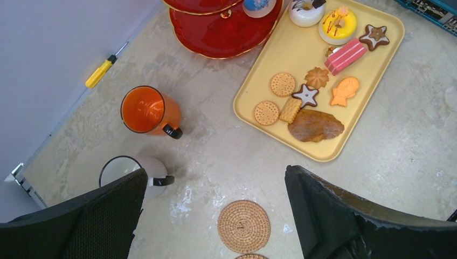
Plotting raw top-origin pixel (x, y) centers on a standard y-up chart, which point sits nearer the chart's bottom, the orange mug located at (x=150, y=110) or the white mug located at (x=123, y=164)?
(A) the white mug
(B) the orange mug
Answer: B
If the white mug located at (x=123, y=164) were slid right in the camera's view with the gripper held still, would the two get closer?
(A) no
(B) yes
Answer: B
If the two vertical halves of the frame changed places, would the white mug located at (x=123, y=164) be found to the left of the centre line?
(A) yes
(B) no
Answer: B
